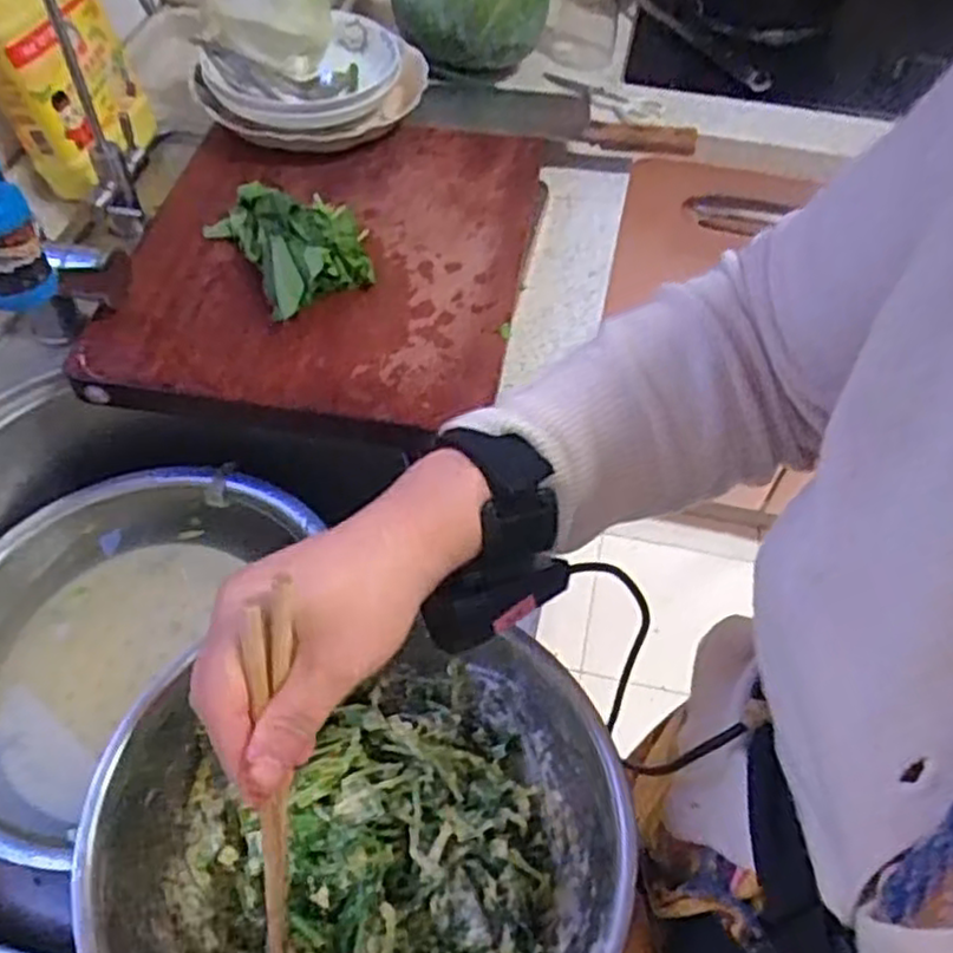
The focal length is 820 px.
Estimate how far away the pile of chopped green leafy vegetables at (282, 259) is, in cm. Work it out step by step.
Opposite edges: (245, 183), (338, 293)
Physical span ≈ 12.5 cm
Apparent span = sqrt((338 - 245)^2 + (293 - 183)^2) = 144 px
Depth = focal length * physical span / apparent span = 820 * 12.5 / 144 = 71.2 cm
